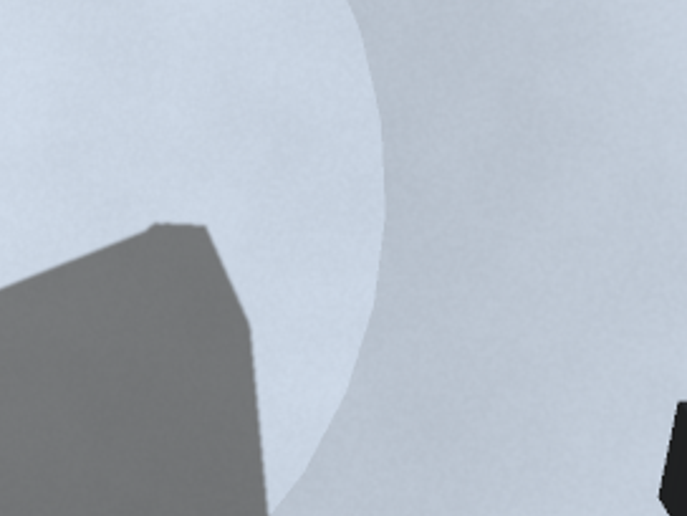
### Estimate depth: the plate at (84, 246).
0.21 metres

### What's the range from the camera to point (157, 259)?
0.21 metres

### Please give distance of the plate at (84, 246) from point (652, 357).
0.07 metres

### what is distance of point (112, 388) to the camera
0.21 metres

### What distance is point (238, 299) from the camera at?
0.21 metres

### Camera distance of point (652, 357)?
0.19 metres

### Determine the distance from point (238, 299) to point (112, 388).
0.02 metres

